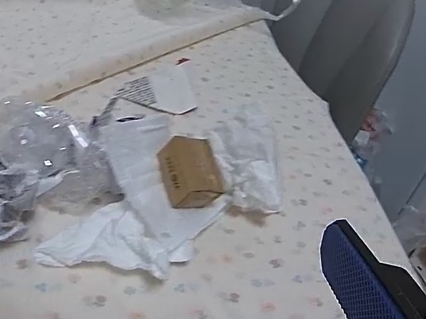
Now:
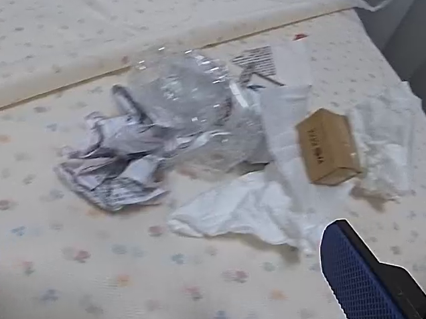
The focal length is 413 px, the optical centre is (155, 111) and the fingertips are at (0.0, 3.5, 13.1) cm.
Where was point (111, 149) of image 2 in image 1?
out of view
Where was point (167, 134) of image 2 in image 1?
[13, 179]
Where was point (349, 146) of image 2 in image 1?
[206, 169]
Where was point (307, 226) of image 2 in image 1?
[157, 251]
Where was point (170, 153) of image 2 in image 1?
[15, 196]
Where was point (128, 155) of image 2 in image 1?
out of view
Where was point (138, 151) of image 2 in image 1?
out of view
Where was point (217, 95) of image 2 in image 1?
[60, 138]
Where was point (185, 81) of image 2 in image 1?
[36, 128]
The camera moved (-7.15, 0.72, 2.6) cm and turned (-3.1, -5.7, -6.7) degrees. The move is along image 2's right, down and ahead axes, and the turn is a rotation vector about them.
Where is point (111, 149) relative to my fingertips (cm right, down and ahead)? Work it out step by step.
In image 1: out of view, so can't triangulate
Depth ~ 21.8 cm
Right of the camera = (x - centre x) * depth / focal length = (111 - 155) * 21.8 / 413 = -2.3 cm
Down from the camera = (y - centre y) * depth / focal length = (149 - 111) * 21.8 / 413 = 2.0 cm
From the fingertips = (right, down, depth) - fingertips = (-2.3, 2.0, 21.8) - (0.0, 3.5, 13.1) = (-2.3, -1.5, 8.7) cm
Between the fingers? no
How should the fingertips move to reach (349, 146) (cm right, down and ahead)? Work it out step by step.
In image 1: (206, 169)
Lens distortion: too large to triangulate
Depth ~ 26.3 cm
Right of the camera ~ 13.5 cm
Down from the camera ~ 2.4 cm
From the fingertips = (right, down, depth) - fingertips = (13.5, 2.4, 26.3) - (0.0, 3.5, 13.1) = (13.5, -1.1, 13.2) cm
Between the fingers? no
